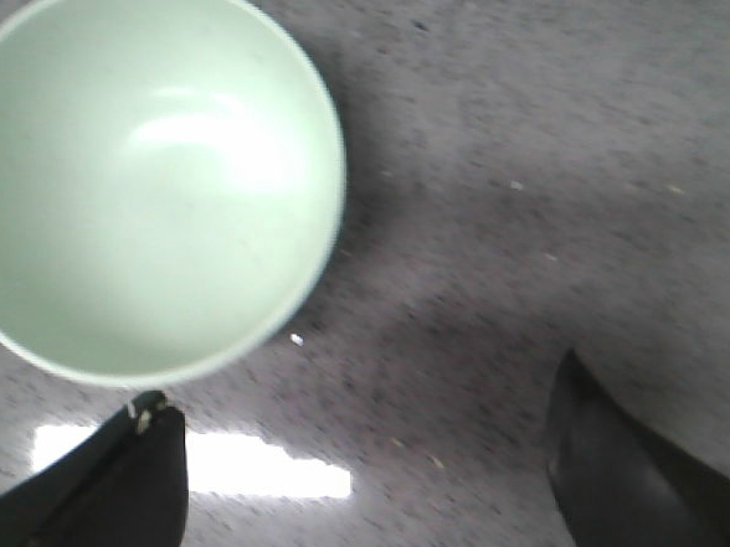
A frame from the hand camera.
Can you tell how far the point at x=212, y=168 is from the camera (m)?
0.258
Let me know the depth of the point at x=298, y=331. Measure in m.
0.247
What's the as-the-crow-flies distance from the point at x=243, y=516 to the point at x=499, y=323 (m)?
0.125
What's the depth of the point at x=499, y=323 in this frame (m)?
0.247
Which is nearer to the camera, would you say: the point at x=284, y=26 or the point at x=157, y=367?
point at x=157, y=367
